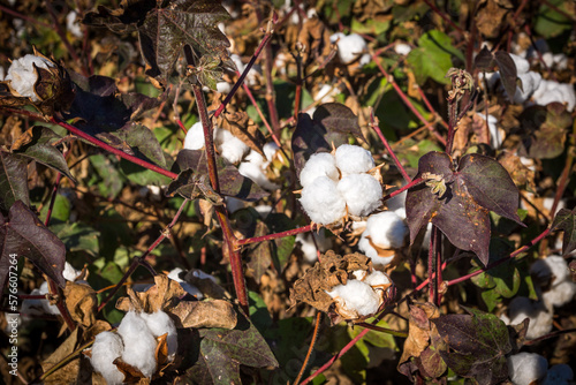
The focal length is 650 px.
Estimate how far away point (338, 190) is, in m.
0.46
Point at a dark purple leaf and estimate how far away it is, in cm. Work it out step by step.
Pixel: (461, 199)
Edges: (407, 197), (517, 202)
Size in the image = sqrt((517 - 407)^2 + (202 - 197)^2) = 110 px
True size: about 8.0 cm
Depth = focal length * true size / size in the image = 650 * 8.0 / 110 = 47.3 cm
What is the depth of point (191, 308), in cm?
49.6
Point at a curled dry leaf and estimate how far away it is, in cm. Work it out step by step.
Pixel: (81, 303)
Edges: (73, 282), (90, 325)
Size in the image = sqrt((90 - 73)^2 + (325 - 282)^2) = 46 px
True size: about 3.7 cm
Depth = focal length * true size / size in the image = 650 * 3.7 / 46 = 52.3 cm
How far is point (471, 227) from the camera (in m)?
0.46
